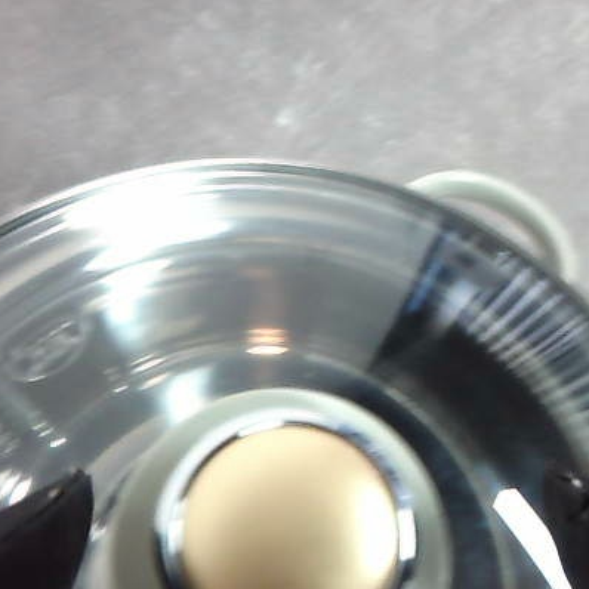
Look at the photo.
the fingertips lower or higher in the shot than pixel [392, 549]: higher
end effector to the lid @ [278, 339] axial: 5.1 in
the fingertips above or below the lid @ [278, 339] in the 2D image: below
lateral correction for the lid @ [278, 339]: left
